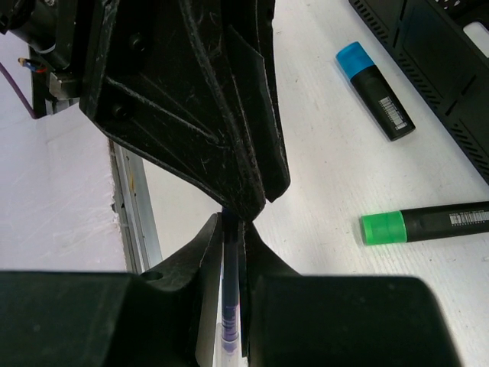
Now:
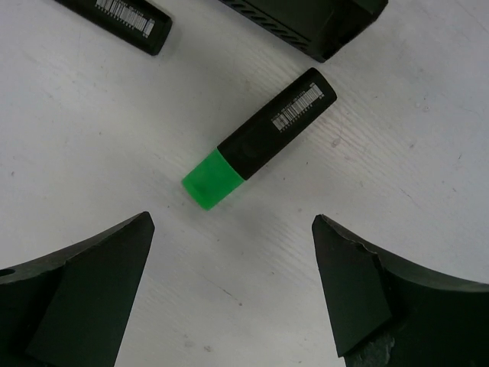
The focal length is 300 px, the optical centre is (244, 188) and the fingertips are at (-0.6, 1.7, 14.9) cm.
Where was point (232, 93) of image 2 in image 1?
[427, 186]
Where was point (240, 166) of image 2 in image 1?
[411, 230]
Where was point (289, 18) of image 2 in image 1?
out of view
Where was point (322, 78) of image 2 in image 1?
out of view
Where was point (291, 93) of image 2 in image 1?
[473, 207]
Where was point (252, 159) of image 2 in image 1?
[422, 231]
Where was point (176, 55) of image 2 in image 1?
[403, 147]
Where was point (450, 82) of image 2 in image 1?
out of view
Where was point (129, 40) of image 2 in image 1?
[383, 125]
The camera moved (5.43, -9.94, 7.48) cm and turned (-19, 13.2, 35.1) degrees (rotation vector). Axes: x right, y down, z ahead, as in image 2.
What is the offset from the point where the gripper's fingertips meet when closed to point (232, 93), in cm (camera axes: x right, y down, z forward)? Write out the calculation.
Match in image 1: (427, 186)
Lens distortion: small
Corrected for the turn = (427, 186) rotated by (19, -13.2, -35.1) degrees = (297, 5)
Disparity in y = 5 − 93 = -88 px
Pixels from centre = 5 − 188 = -183 px
Depth = (focal length × move down − pixels from centre × move ahead) ÷ disparity = (300 × (-9.94) − (-183) × 7.48) ÷ (-88) = (-2982 − (-1368.84)) ÷ (-88) = -1613.16 ÷ (-88) = 18.3 cm
Right of the camera = (x − centre x) × depth ÷ focal length = (232 − 244) × 18.3 ÷ 300 = -0.7 cm
Down from the camera = (y − centre y) × depth ÷ focal length = (93 − 188) × 18.3 ÷ 300 = -5.8 cm
From the fingertips = (right, down, depth) − fingertips = (-0.7, -5.8, 18.3) − (-0.6, 1.7, 14.9) = (-0.1, -7.5, 3.4) cm
Would the fingertips close on that exact spot? no
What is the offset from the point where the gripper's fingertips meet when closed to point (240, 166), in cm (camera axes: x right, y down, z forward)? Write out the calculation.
Match in image 1: (411, 230)
Lens distortion: small
Corrected for the turn = (411, 230) rotated by (19, -13.2, -35.1) degrees = (304, 55)
Disparity in y = 55 − 166 = -111 px
Pixels from centre = 55 − 188 = -133 px
Depth = (focal length × move down − pixels from centre × move ahead) ÷ disparity = (300 × (-9.94) − (-133) × 7.48) ÷ (-111) = (-2982 − (-994.84)) ÷ (-111) = -1987.16 ÷ (-111) = 17.9 cm
Right of the camera = (x − centre x) × depth ÷ focal length = (240 − 244) × 17.9 ÷ 300 = -0.2 cm
Down from the camera = (y − centre y) × depth ÷ focal length = (166 − 188) × 17.9 ÷ 300 = -1.3 cm
From the fingertips = (right, down, depth) − fingertips = (-0.2, -1.3, 17.9) − (-0.6, 1.7, 14.9) = (0.4, -3.0, 3.0) cm
Would the fingertips close on that exact spot? no
